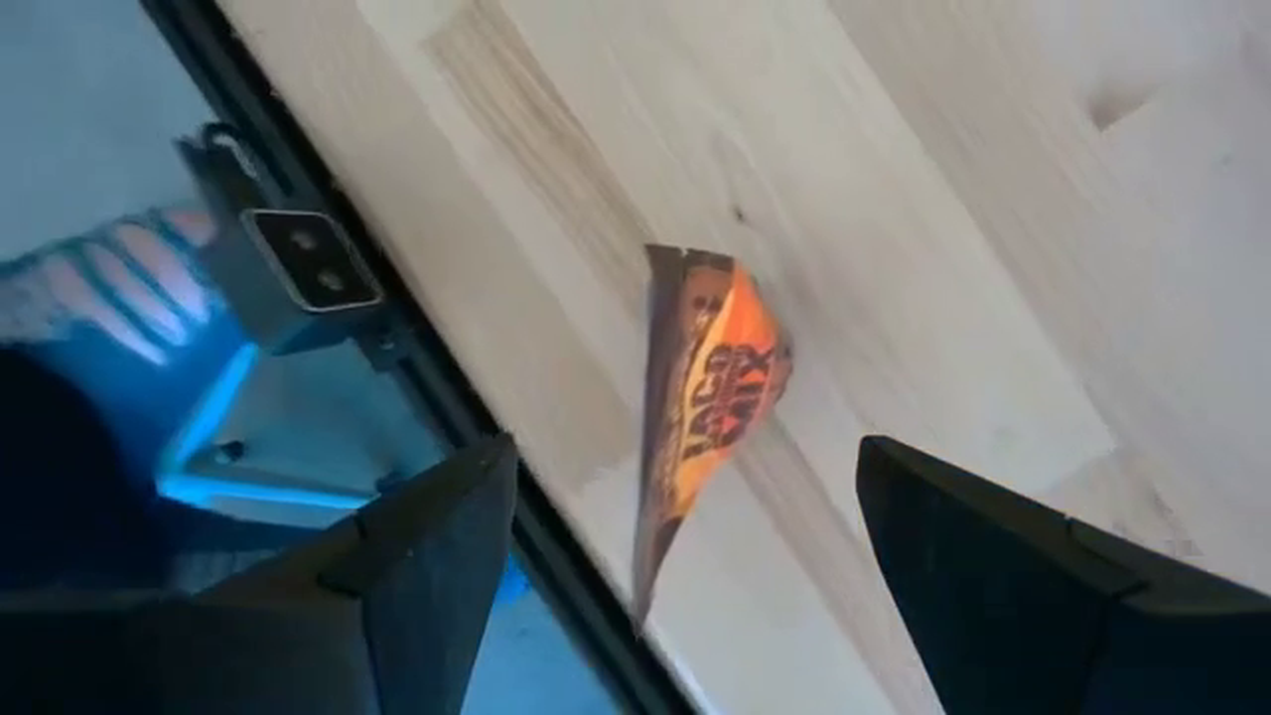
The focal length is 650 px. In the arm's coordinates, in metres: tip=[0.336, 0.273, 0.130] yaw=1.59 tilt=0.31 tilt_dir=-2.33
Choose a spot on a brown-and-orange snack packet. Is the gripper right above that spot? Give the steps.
Brown-and-orange snack packet: at (706, 406)
Where the gripper would land: (728, 387)
Error right in the image ≈ -0.005 m
Error up in the image ≈ -0.004 m
Image right, in the arm's axes = (cos(yaw), sin(yaw)) = (cos(1.59), sin(1.59)) = (-0.019, 1.000)
Image up, in the arm's axes = (-sin(yaw), cos(yaw)) = (-1.000, -0.019)
Move = error right × image right + error up × image up = -0.005 × (-0.019, 1.000) + (-0.004) × (-1.000, -0.019) = (0.004, -0.005) m
Target = tip + move = (0.336, 0.273) + (0.004, -0.005) = (0.340, 0.268) m
Distance to move = √(0.004² + (-0.005)²) = 0.006 m
Lined up (within 0.02 m)? 0.006 < 0.02, so yes
